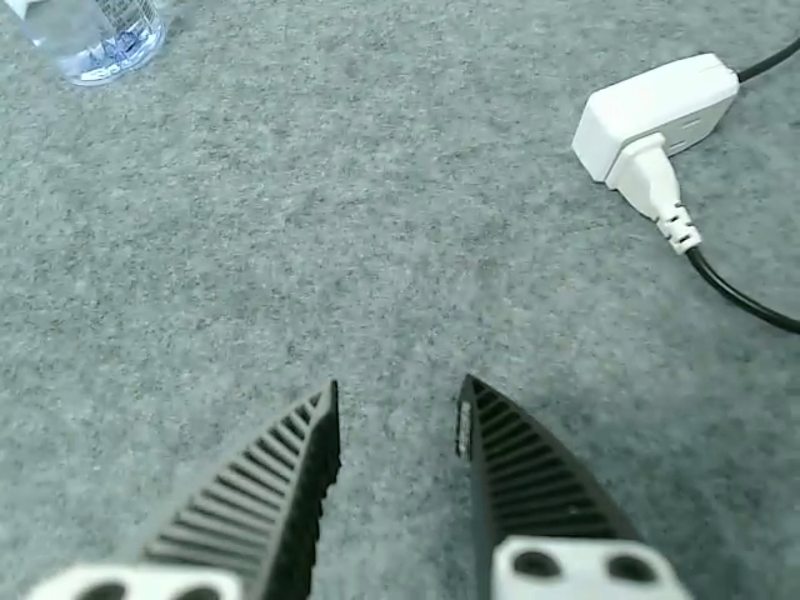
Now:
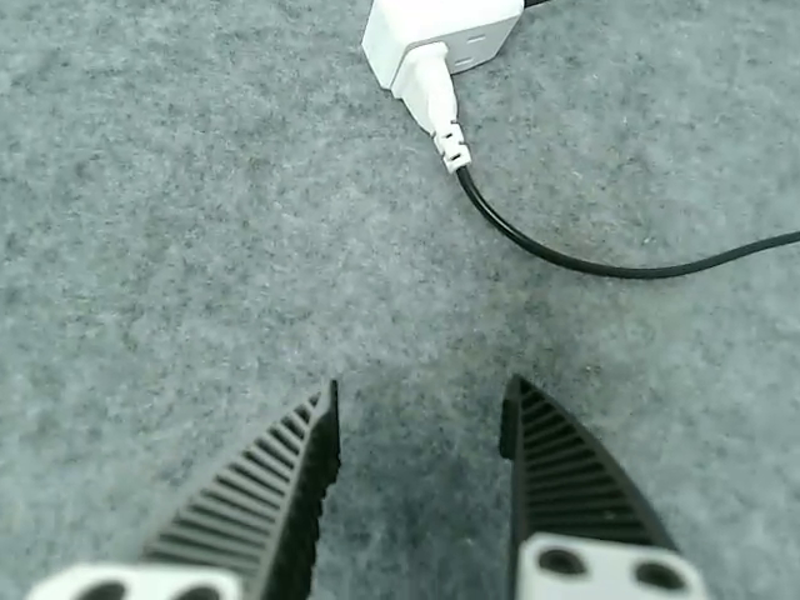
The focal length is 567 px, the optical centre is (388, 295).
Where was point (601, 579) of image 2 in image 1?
on the gripper
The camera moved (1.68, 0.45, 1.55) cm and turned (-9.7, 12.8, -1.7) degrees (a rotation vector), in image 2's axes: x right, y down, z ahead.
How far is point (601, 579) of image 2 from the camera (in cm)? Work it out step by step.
In image 1: it moves with the camera, so can't triangulate
Estimated depth: about 7.0 cm
